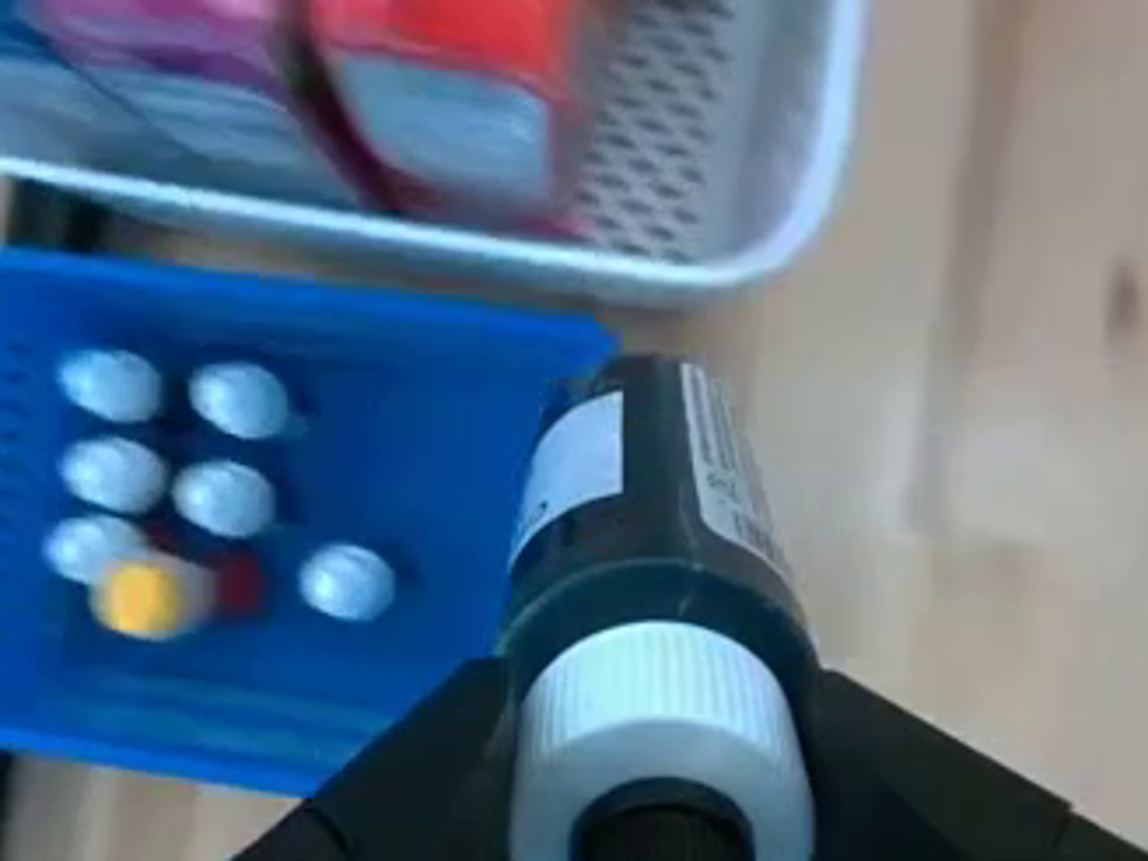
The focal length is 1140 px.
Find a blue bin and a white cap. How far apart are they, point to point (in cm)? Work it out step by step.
Blue bin: at (246, 701), depth ~ 29.3 cm
White cap: at (225, 491), depth ~ 26.8 cm
Gap in the image plane ~ 5.4 cm
Depth gap = 29.3 - 26.8 = 2.5 cm
Total distance = sqrt(gap in the image plane**2 + depth gap**2) = sqrt(5.4**2 + 2.5**2) = 6.0 cm
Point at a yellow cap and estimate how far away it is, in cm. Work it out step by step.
Position in the image: (155, 596)
Edges: (92, 596), (208, 596)
Span in pixels = 208 - 92 = 116 px
True span ~ 2.4 cm
Depth = focal length * true span / span in pixels = 1140 * 2.4 / 116 = 23.6 cm
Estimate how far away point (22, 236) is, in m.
0.302
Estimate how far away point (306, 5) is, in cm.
18.3
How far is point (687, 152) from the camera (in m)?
0.298
